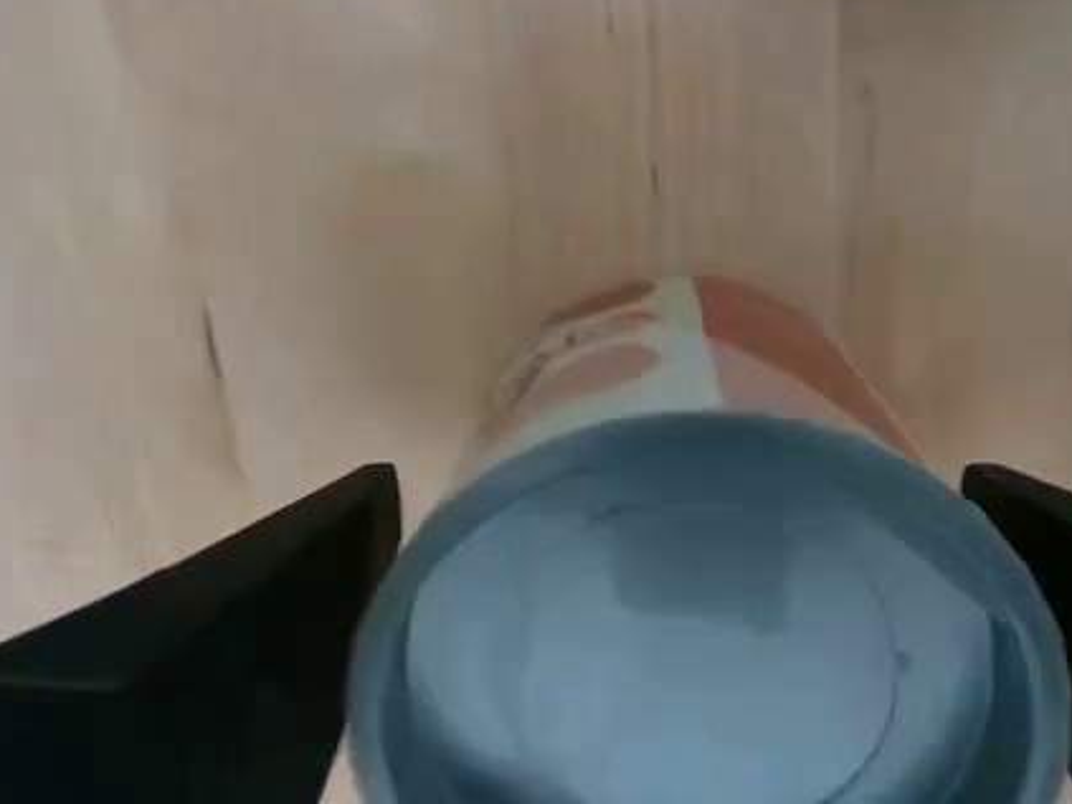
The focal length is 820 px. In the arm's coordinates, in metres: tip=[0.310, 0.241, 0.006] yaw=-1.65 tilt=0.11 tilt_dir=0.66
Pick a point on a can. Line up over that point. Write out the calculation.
Can: at (708, 615)
Going straight down, the gripper lands at: (694, 492)
Gap right in the image ≈ 0.001 m
Gap up in the image ≈ 0.006 m, ignoring height (the point only appears below the landing spot because of the viewpoint)
Image right, in the arm's axes = (cos(yaw), sin(yaw)) = (cos(-1.65), sin(-1.65)) = (-0.079, -0.997)
Image up, in the arm's axes = (-sin(yaw), cos(yaw)) = (0.997, -0.079)
Move = gap right · image right + gap up · image up = 0.001 · (-0.079, -0.997) + 0.006 · (0.997, -0.079) = (0.006, -0.001) m
Target = tip + move = (0.310, 0.241) + (0.006, -0.001) = (0.316, 0.240) m
Distance to move = √(0.006² + (-0.001)²) = 0.006 m
Lined up before the move (within 0.02 m)? 0.006 < 0.02, so yes
